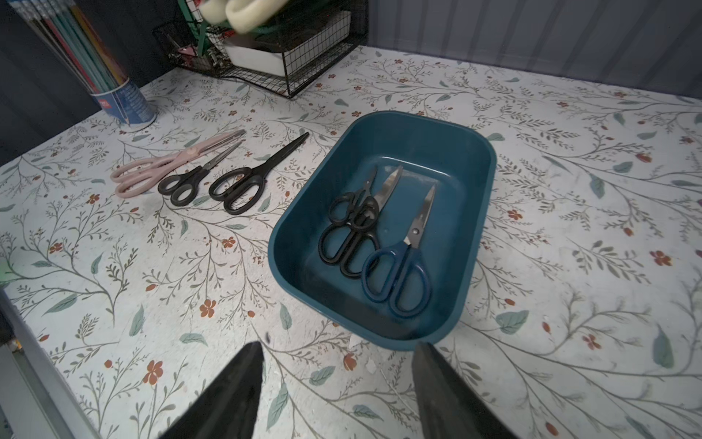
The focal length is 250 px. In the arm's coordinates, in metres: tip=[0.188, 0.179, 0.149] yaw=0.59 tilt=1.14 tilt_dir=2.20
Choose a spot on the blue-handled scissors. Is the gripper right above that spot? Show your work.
Blue-handled scissors: pixel (406, 252)
Spot straight below the gripper: (356, 394)
Gap right in the image ≈ 0.056 m
Gap up in the image ≈ 0.114 m
Image right, in the arm's axes = (cos(yaw), sin(yaw)) = (cos(0.59), sin(0.59)) = (0.831, 0.556)
Image up, in the arm's axes = (-sin(yaw), cos(yaw)) = (-0.556, 0.831)
Move = gap right · image right + gap up · image up = 0.056 · (0.831, 0.556) + 0.114 · (-0.556, 0.831) = (-0.017, 0.126) m
Target = tip + move = (0.188, 0.179) + (-0.017, 0.126) = (0.171, 0.305) m
Length of the move = √((-0.017)² + 0.126²) = 0.127 m
Lined up (within 0.02 m)? 0.127 ≥ 0.02, so no
